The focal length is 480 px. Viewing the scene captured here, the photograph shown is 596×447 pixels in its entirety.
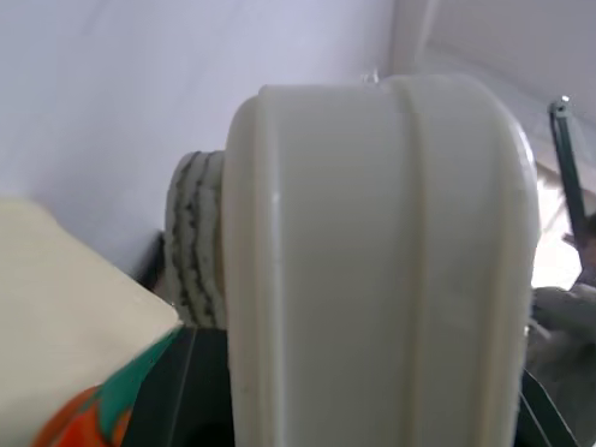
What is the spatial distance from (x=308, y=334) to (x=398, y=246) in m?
0.015

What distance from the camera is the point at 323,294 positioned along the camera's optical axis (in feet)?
0.185

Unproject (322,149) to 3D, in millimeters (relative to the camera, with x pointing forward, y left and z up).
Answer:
(58, -3, 9)

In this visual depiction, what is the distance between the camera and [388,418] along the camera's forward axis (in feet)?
0.192

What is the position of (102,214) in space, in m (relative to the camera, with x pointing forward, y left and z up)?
(0.855, 0.357, 0.016)

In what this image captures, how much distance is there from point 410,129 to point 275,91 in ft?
0.059

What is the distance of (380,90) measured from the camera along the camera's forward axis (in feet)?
0.209

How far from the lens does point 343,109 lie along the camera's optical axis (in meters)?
0.061

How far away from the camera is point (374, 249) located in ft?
0.184

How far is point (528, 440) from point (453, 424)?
1.5 cm

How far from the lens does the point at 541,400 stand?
0.232 ft

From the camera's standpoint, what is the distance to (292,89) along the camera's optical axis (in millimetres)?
64

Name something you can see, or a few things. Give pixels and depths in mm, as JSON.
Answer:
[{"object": "white box", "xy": [383, 320], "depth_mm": 57}]

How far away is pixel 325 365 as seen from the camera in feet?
0.186
